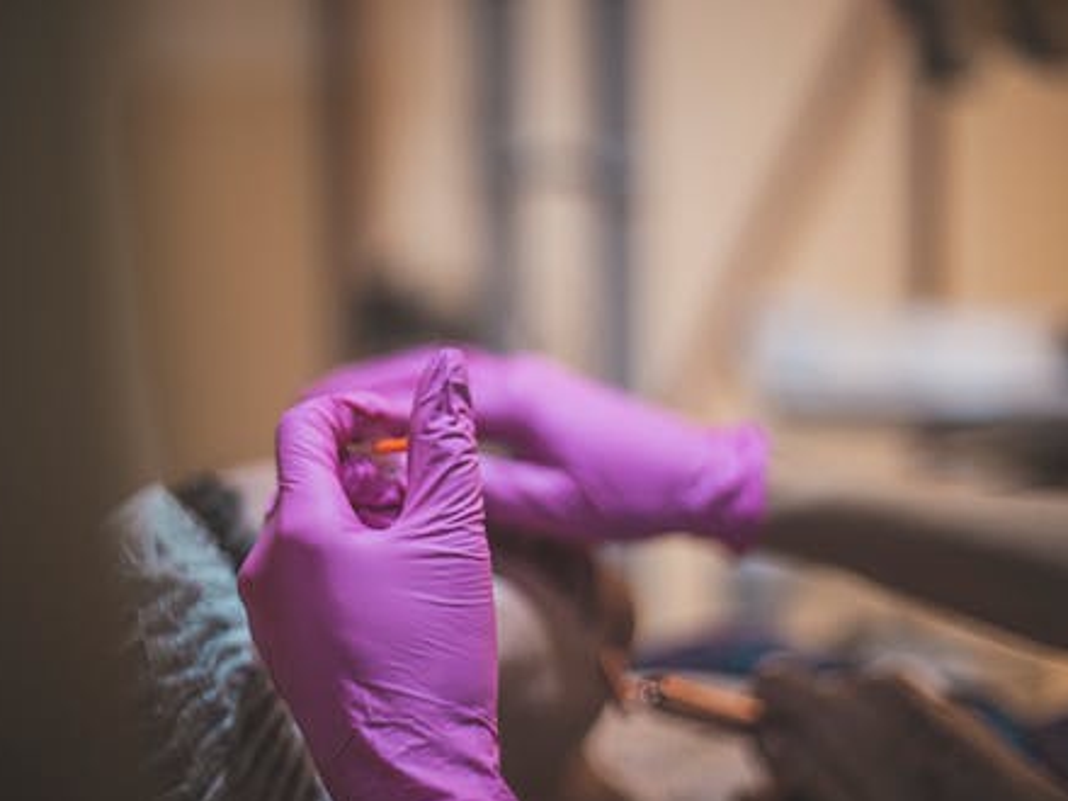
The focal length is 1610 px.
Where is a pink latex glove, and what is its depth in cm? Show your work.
Position in the image: (591, 452)
Edge pixels: (338, 370), (760, 510)
Apparent size = √((760 − 338)² + (510 − 370)²) = 445 px
Real size ≈ 18.5 cm
Depth = focal length × real size ÷ apparent size = 1610 × 18.5 ÷ 445 = 66.9 cm
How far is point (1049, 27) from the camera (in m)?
0.969
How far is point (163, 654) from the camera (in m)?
0.547
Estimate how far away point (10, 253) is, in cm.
44.3
